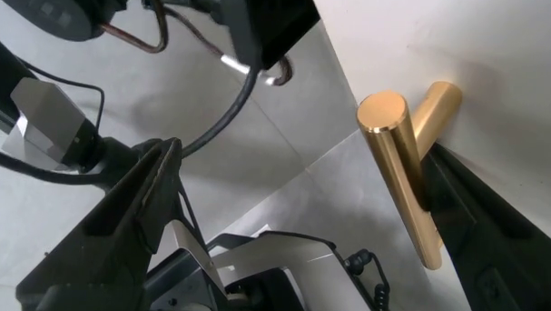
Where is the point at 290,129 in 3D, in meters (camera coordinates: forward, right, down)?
(0.878, 0.043, -0.076)

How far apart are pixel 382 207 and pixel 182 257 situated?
598mm

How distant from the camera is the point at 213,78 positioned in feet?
2.281

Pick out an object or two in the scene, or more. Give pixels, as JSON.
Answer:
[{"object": "handle", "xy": [398, 174]}]

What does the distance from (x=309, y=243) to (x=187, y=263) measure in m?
0.276

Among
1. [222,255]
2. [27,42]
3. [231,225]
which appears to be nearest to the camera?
[27,42]

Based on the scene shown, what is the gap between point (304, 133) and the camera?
909 millimetres

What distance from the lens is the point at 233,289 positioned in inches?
24.31

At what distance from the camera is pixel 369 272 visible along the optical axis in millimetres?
611

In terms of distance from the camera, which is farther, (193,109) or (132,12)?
(193,109)

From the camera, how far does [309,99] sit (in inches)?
32.34

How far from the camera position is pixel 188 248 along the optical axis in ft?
1.357

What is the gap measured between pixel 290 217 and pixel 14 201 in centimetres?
72.6

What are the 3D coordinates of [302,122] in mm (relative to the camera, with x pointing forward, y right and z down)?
(872, 80, -97)

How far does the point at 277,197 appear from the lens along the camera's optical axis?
1.059 meters

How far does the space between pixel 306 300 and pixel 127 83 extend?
0.577 m

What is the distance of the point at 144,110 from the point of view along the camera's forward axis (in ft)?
2.251

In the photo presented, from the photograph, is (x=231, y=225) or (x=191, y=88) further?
(x=231, y=225)
